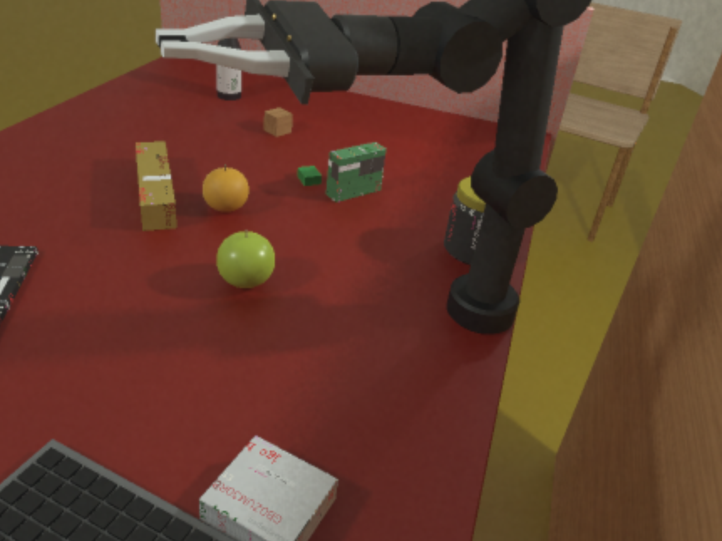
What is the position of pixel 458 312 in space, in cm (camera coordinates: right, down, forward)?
(11.3, 4.9, 75.8)

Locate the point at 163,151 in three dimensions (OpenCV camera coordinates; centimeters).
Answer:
(-30.3, -18.2, 97.2)

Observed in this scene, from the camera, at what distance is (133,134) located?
43.36 inches

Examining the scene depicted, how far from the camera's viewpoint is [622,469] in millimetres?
1090

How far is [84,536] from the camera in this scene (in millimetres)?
488

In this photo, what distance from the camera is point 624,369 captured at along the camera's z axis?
4.138ft

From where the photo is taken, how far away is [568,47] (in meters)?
1.204

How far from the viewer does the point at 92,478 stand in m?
0.529

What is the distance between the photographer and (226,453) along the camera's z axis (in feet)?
1.918

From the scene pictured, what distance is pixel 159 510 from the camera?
1.682 ft

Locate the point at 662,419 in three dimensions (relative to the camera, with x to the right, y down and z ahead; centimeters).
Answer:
(43.5, 21.5, 94.9)

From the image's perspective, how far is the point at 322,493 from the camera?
529 millimetres
